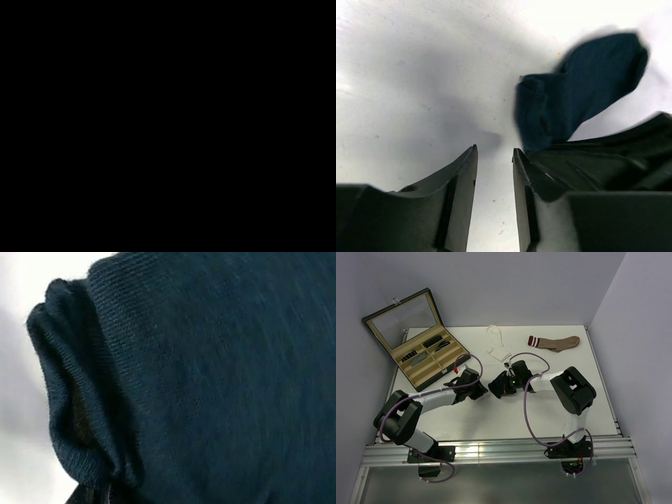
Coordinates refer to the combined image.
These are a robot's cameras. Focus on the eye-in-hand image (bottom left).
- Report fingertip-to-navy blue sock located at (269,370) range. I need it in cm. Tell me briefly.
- I'd put it at 7.8cm.
